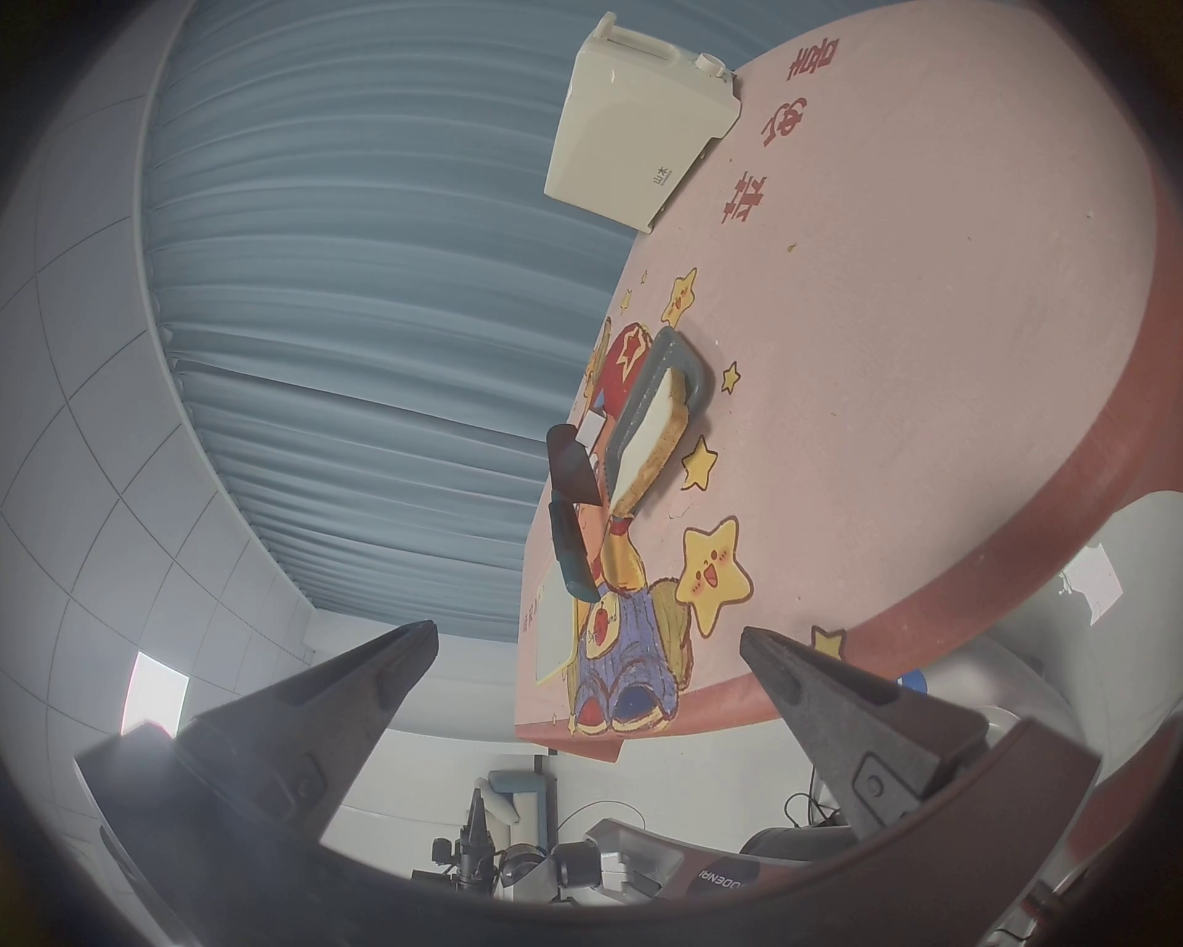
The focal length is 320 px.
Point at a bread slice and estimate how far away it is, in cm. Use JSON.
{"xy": [647, 452], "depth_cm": 21.0}
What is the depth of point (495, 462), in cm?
141.0
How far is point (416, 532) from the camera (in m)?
1.785
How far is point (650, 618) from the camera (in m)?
0.217
